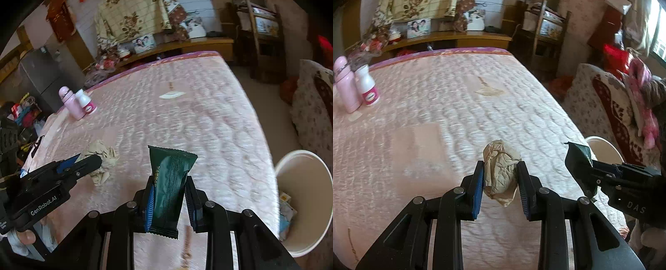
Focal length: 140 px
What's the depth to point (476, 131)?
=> Approx. 23.9 cm
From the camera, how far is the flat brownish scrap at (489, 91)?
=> Approx. 32.7 cm
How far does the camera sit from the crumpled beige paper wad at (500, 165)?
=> Approx. 10.7 cm
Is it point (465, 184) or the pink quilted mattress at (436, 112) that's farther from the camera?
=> The pink quilted mattress at (436, 112)
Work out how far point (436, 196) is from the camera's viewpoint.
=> Approx. 15.6 cm
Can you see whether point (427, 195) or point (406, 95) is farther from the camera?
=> Point (406, 95)
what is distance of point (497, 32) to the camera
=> Approx. 120.1 cm
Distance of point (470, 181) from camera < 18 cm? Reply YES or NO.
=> YES
